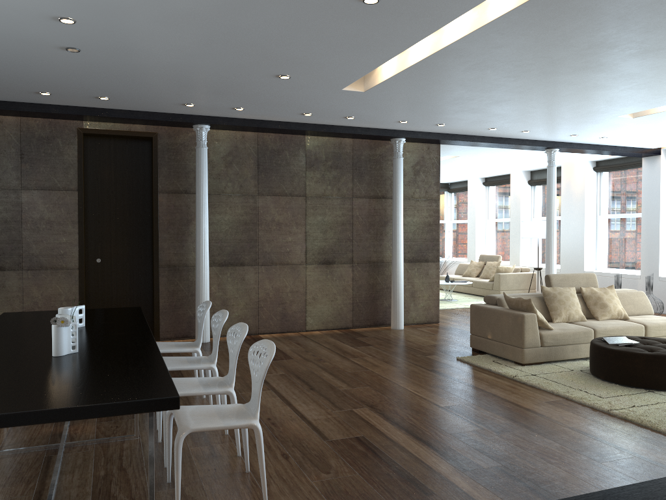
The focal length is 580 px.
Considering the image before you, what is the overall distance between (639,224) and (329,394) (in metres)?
8.79

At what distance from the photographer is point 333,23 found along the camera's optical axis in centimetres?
423

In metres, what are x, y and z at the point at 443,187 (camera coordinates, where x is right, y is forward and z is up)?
(3.34, 17.46, 1.88)

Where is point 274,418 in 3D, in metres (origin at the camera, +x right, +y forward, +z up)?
(-0.46, 4.55, -1.33)

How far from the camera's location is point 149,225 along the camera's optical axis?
7.95 meters

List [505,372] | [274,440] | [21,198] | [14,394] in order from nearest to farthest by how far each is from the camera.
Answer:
[14,394] < [274,440] < [505,372] < [21,198]

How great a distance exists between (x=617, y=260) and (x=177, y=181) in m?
8.96

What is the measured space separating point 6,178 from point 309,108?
151 inches

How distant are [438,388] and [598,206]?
8584 millimetres

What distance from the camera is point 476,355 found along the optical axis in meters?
6.93

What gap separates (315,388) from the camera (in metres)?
5.41

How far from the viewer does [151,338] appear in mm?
3971

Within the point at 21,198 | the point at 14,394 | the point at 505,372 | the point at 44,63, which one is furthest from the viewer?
the point at 21,198

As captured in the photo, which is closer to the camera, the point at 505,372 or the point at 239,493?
the point at 239,493

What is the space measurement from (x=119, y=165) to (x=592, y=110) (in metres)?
6.19

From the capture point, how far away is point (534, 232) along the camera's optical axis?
1194 centimetres

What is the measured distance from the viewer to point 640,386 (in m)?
5.33

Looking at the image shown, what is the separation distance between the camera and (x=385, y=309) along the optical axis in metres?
9.04

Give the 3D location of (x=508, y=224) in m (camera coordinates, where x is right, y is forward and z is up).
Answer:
(4.58, 15.06, 0.67)

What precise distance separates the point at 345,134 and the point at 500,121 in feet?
7.12

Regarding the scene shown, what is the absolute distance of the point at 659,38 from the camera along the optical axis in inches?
180

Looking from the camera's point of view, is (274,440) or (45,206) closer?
(274,440)

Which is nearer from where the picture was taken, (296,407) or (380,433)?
(380,433)
